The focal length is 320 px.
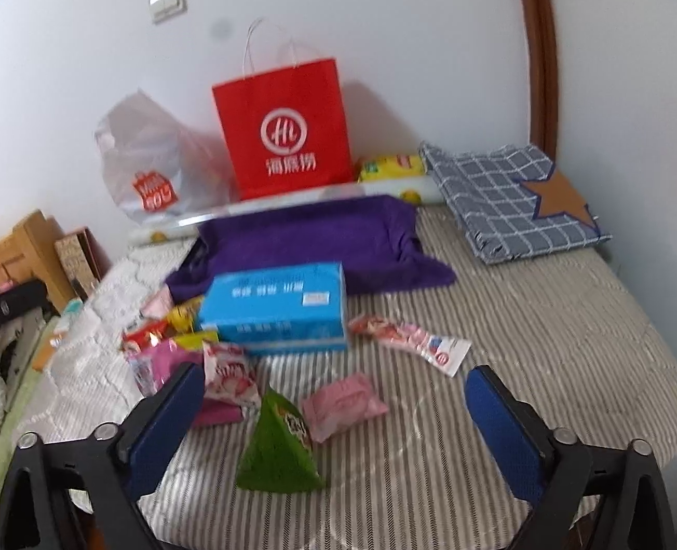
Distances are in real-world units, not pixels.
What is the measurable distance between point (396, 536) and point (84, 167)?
101.5cm

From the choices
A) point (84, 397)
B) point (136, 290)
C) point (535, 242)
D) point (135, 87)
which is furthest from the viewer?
point (135, 87)

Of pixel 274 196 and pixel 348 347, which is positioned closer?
pixel 348 347

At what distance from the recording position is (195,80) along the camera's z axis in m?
0.558

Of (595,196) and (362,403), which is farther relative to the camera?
(595,196)

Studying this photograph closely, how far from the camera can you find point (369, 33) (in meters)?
0.516

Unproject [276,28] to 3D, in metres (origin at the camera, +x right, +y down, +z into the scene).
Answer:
(-0.125, -0.506, 0.504)

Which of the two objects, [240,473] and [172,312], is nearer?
[240,473]

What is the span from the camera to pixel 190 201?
0.573 meters

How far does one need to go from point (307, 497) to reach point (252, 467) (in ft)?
0.166

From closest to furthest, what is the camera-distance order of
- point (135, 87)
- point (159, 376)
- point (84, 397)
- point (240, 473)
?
point (240, 473), point (159, 376), point (84, 397), point (135, 87)

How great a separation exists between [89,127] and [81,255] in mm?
389

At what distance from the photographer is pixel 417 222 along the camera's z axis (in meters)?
0.516

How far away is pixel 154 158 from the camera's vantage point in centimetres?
49.7

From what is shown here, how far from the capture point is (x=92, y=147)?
616mm

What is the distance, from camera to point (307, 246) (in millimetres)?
492

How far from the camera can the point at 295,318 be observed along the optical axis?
29.6 centimetres

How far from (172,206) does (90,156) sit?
0.390 m

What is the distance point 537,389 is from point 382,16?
0.687m

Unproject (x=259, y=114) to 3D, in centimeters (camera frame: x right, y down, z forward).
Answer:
(-14.0, -28.6, 50.9)

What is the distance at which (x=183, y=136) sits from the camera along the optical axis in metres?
0.524

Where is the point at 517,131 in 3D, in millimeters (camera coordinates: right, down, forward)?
(432, -346, 628)

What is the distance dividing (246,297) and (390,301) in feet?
0.548
